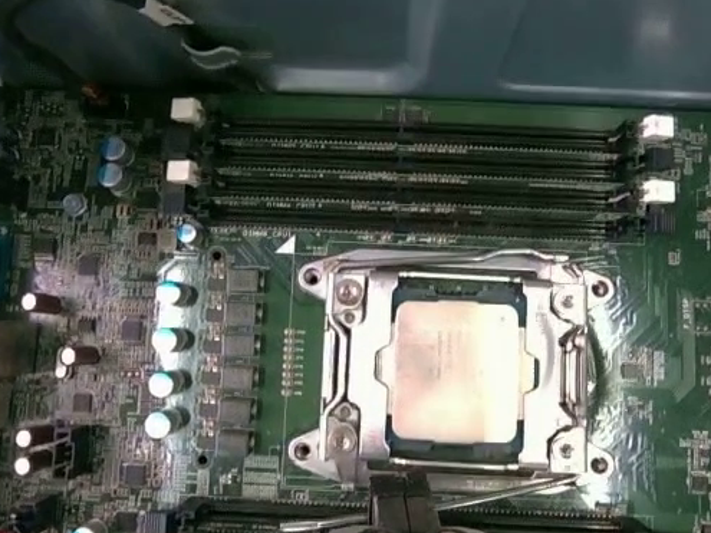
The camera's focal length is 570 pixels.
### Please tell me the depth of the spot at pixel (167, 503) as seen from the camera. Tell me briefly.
Somewhere near 18 centimeters.

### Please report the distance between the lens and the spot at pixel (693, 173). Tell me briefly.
Roughly 19 centimeters.

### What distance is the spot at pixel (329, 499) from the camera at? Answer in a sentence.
I'd estimate 18 centimeters.

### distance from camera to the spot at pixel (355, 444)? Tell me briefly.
Looks like 18 centimeters.

